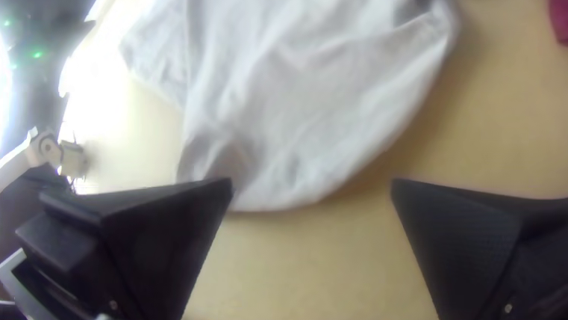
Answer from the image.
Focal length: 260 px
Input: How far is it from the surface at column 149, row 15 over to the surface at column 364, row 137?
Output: 47.6 cm
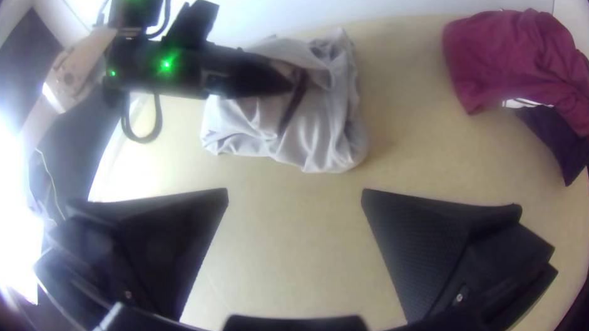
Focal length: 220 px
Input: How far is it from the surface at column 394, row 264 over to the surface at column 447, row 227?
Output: 3.7 cm
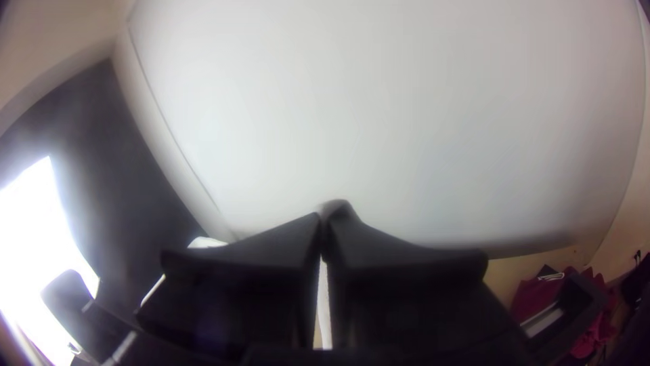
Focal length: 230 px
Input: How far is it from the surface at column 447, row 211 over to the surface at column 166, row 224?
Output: 177.1 cm
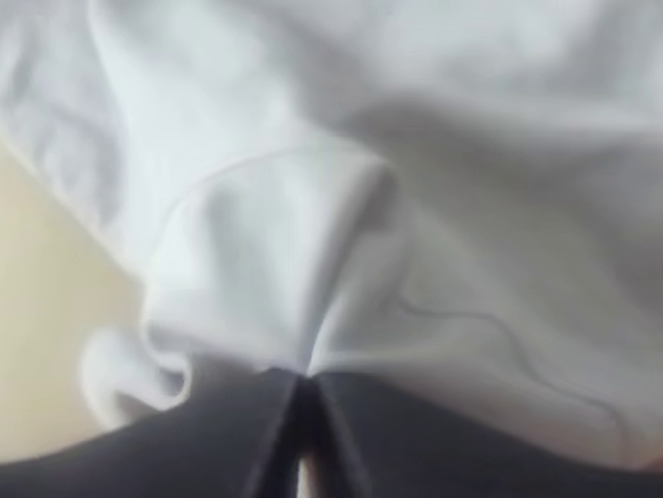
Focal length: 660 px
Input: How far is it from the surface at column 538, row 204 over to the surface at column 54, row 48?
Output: 23.1 cm
